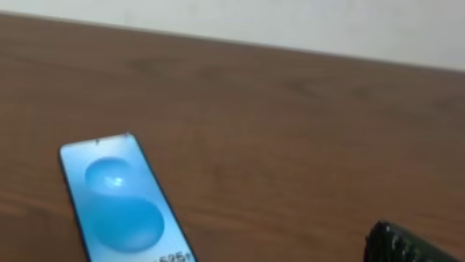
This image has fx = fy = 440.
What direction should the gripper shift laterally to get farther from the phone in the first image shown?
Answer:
Right
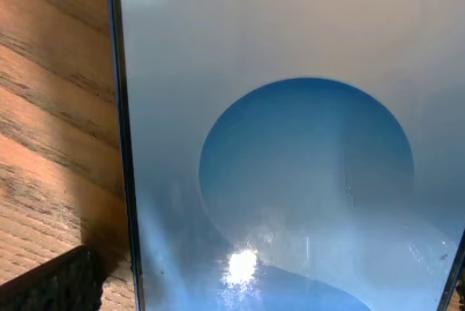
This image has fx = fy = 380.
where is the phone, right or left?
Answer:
Right
